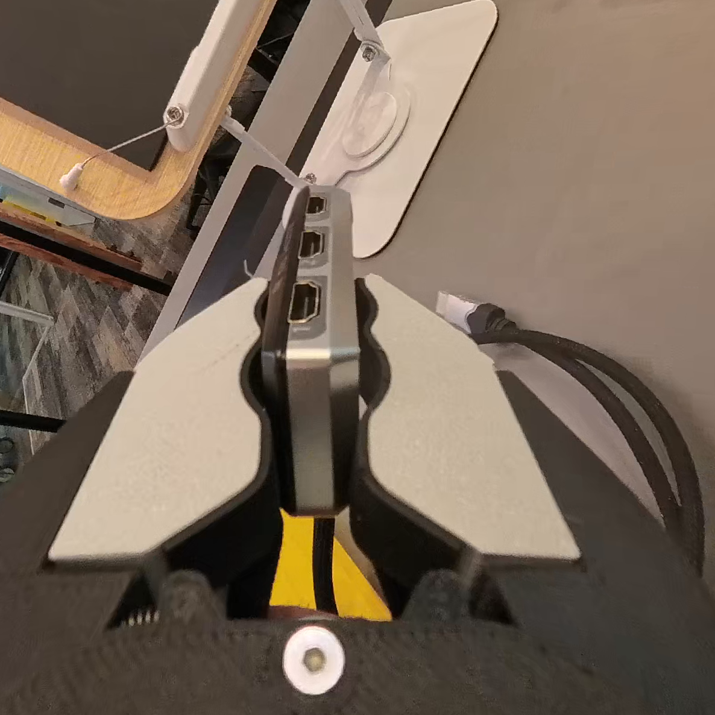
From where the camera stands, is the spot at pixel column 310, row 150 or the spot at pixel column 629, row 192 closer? spot at pixel column 629, row 192
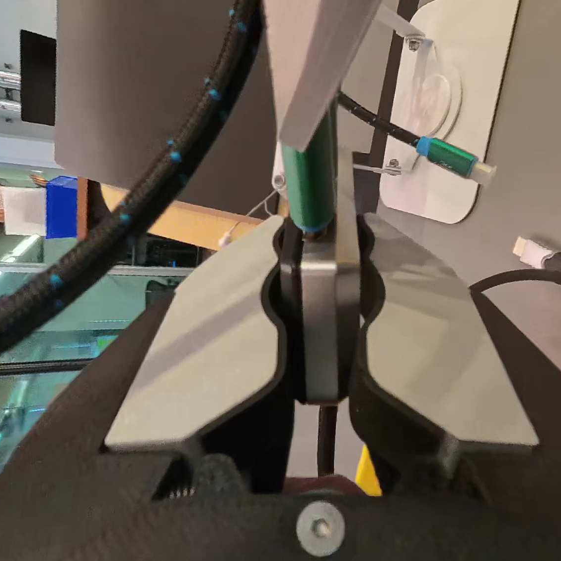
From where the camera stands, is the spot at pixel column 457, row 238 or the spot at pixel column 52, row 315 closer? spot at pixel column 52, row 315
